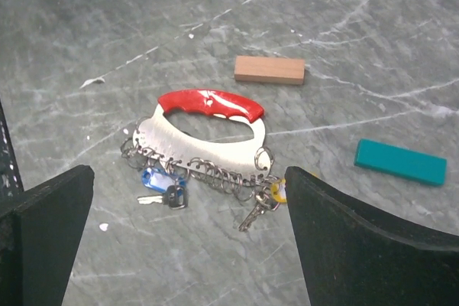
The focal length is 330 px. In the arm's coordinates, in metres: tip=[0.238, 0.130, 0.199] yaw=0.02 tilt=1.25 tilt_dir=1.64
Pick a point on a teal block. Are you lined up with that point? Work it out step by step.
Teal block: at (415, 165)
Spot straight below the gripper: (225, 223)
Error right in the picture ~ 0.179 m
Error up in the picture ~ 0.046 m
Picture right, in the arm's axes = (cos(yaw), sin(yaw)) = (cos(0.02), sin(0.02)) = (1.000, 0.020)
Picture up, in the arm's axes = (-sin(yaw), cos(yaw)) = (-0.020, 1.000)
Move = error right * picture right + error up * picture up = 0.179 * (1.000, 0.020) + 0.046 * (-0.020, 1.000) = (0.178, 0.050) m
Target = tip + move = (0.238, 0.130) + (0.178, 0.050) = (0.416, 0.180) m
Length of the move = sqrt(0.178**2 + 0.050**2) = 0.185 m
Lined up (within 0.02 m)? 0.185 >= 0.02, so no
